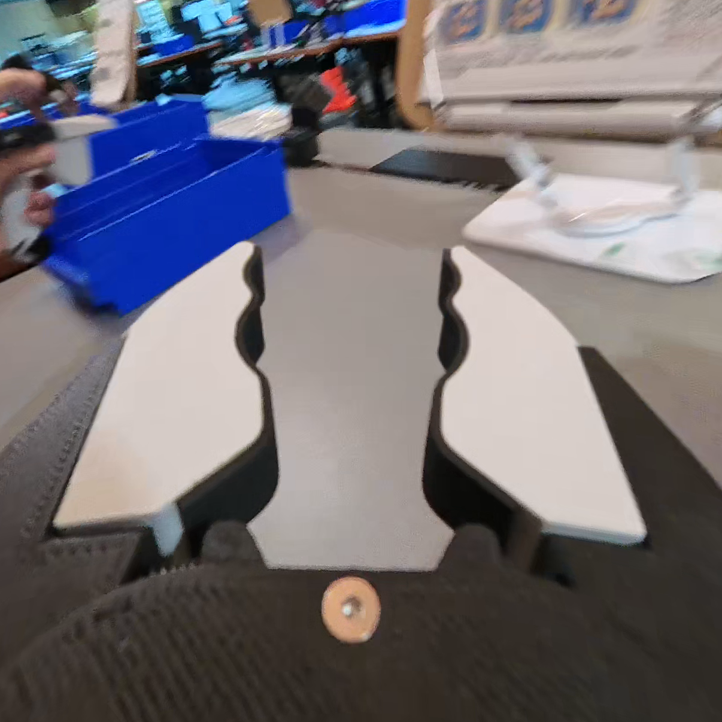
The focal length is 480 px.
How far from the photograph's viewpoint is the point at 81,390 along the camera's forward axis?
0.08 metres

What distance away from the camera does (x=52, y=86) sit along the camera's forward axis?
0.44m

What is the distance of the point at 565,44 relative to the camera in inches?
12.76

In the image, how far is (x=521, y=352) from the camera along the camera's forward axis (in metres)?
0.09

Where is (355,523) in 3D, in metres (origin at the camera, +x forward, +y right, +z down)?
(0.294, -0.004, 0.086)

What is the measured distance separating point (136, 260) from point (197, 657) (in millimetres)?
528

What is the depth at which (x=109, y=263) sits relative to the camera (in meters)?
0.49

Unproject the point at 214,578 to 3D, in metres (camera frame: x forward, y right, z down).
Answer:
(0.058, -0.016, 0.023)

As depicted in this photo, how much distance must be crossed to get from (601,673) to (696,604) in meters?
0.02

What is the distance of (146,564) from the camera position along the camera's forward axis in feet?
0.22

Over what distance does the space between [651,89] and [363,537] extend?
0.34m

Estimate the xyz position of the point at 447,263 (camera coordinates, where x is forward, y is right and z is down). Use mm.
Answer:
(120, 22, -26)

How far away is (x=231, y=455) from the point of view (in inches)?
2.91

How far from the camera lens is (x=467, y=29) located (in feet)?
1.21

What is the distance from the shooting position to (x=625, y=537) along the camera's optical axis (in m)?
0.07
